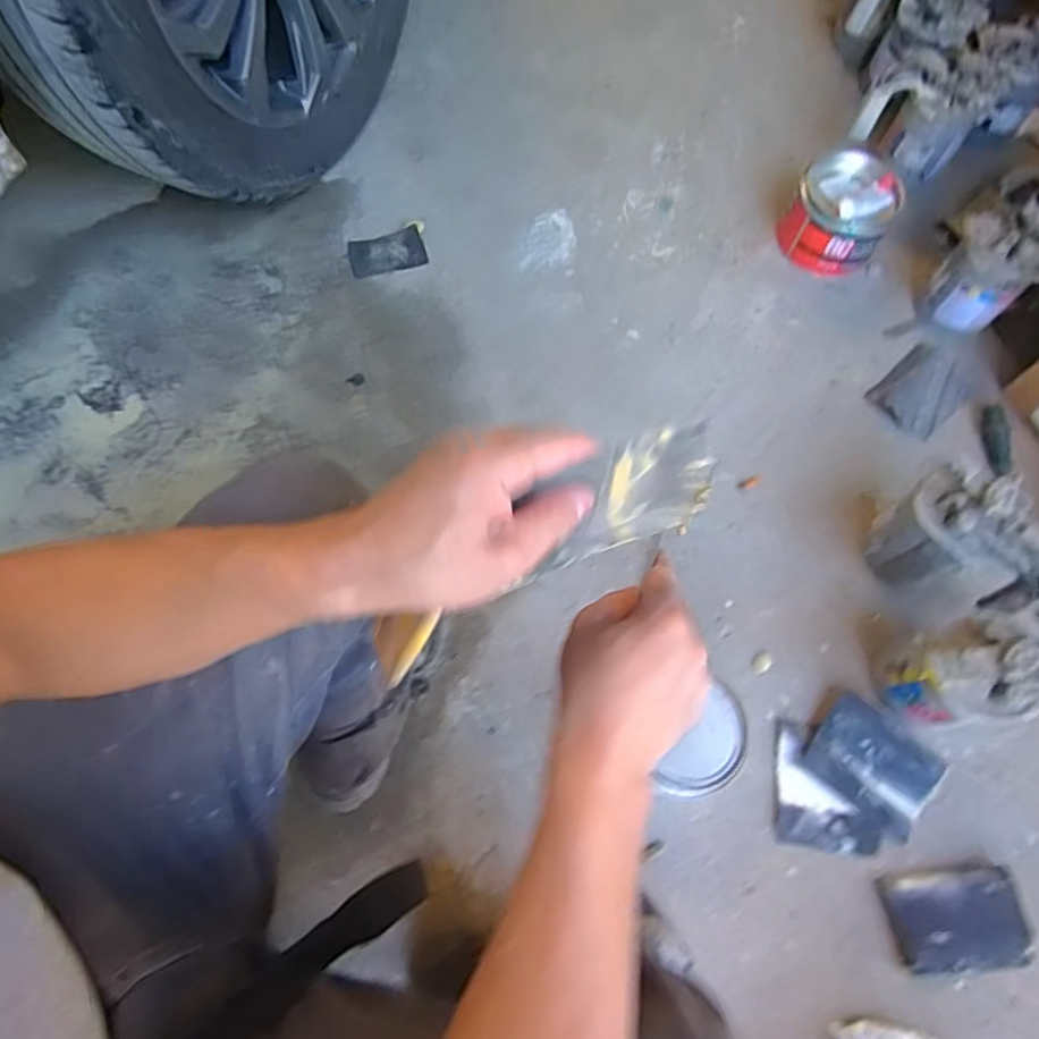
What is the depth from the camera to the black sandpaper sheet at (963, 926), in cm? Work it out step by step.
Edges: (885, 916), (1026, 917)
Actual span parallel to the image plane ≈ 15.0 cm
Span in the image = √((1026 - 885)² + (917 - 916)²) = 141 px
Focal length ≈ 640 px
Distance from the camera = focal length × actual span / span in the image = 640 × 15.0 / 141 = 68.1 cm
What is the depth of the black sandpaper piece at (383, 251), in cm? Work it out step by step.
Edges: (349, 264), (424, 242)
Actual span parallel to the image plane ≈ 12.5 cm
Span in the image = √((424 - 349)² + (264 - 242)²) = 78 px
Distance from the camera = focal length × actual span / span in the image = 640 × 12.5 / 78 = 102.6 cm
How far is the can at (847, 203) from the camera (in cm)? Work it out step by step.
Edges: (873, 152), (808, 271)
Actual span parallel to the image plane ≈ 20.7 cm
Span in the image = √((873 - 808)² + (271 - 152)²) = 136 px
Distance from the camera = focal length × actual span / span in the image = 640 × 20.7 / 136 = 97.4 cm
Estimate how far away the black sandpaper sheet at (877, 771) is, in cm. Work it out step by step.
Edges: (816, 722), (926, 807)
Actual span parallel to the image plane ≈ 16.1 cm
Span in the image = √((926 - 816)² + (807 - 722)²) = 139 px
Distance from the camera = focal length × actual span / span in the image = 640 × 16.1 / 139 = 74.1 cm
